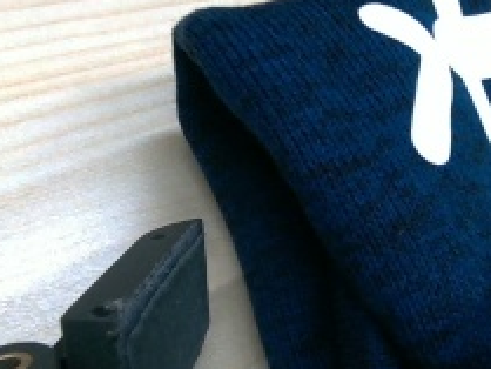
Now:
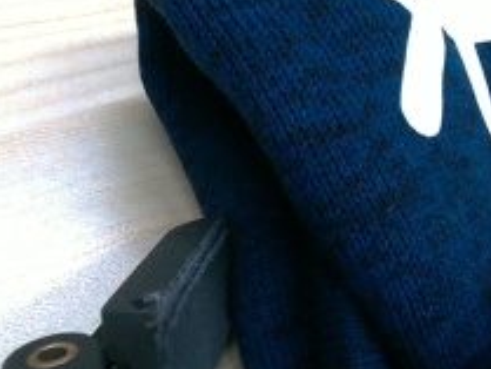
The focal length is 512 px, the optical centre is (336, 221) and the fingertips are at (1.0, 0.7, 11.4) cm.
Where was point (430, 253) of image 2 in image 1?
[438, 272]
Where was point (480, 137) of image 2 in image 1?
[489, 163]
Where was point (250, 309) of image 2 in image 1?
[277, 328]
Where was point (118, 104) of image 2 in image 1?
[158, 142]
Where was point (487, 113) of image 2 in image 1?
out of view
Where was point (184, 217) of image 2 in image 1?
[216, 244]
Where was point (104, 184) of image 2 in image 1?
[146, 217]
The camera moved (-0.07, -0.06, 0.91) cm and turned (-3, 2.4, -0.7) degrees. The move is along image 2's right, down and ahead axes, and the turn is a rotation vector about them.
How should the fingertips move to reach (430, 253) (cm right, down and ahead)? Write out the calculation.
Same point in image 1: (438, 272)
Lens distortion: small
Corrected for the turn = (438, 272) rotated by (3, -2.4, 0.7) degrees = (415, 246)
Disparity in x = 415 - 430 = -15 px
Pixels from centre = 415 - 336 = 79 px
Depth = (focal length × move right - pixels from centre × move ahead) / disparity = (512 × (-0.07) - 79 × 0.91) / (-15) = (-35.84 - 71.89) / (-15) = -107.73 / (-15) = 7.2 cm
Right of the camera = (x - centre x) × depth / focal length = (430 - 336) × 7.2 / 512 = 1.3 cm
Down from the camera = (y - centre y) × depth / focal length = (253 - 221) × 7.2 / 512 = 0.5 cm
Offset = (right, down, depth) - fingertips = (1.3, 0.5, 7.2) - (1.0, 0.7, 11.4) = (0.3, -0.2, -4.2) cm
Between the fingers? maybe
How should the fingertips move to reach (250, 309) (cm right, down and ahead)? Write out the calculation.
Same point in image 1: (277, 328)
Lens distortion: small
Corrected for the turn = (277, 328) rotated by (3, -2.4, 0.7) degrees = (255, 300)
Disparity in y = 300 - 309 = -9 px, too small to triangulate
Depth ≈ 8.7 cm
Right of the camera = (x - centre x) × depth / focal length = (250 - 336) × 8.7 / 512 = -1.5 cm
Down from the camera = (y - centre y) × depth / focal length = (309 - 221) × 8.7 / 512 = 1.5 cm
Offset = (right, down, depth) - fingertips = (-1.5, 1.5, 8.7) - (1.0, 0.7, 11.4) = (-2.5, 0.8, -2.7) cm
Between the fingers? maybe
